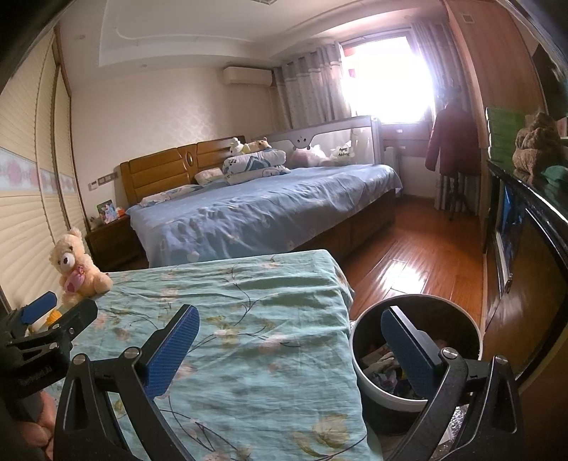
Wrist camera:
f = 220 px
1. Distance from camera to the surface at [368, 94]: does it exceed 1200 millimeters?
yep
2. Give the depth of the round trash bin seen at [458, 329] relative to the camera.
240 millimeters
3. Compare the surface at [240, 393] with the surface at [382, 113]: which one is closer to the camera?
the surface at [240, 393]
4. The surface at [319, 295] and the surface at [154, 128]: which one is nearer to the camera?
the surface at [319, 295]
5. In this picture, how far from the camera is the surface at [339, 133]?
2037 millimeters
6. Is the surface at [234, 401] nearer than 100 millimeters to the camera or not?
nope
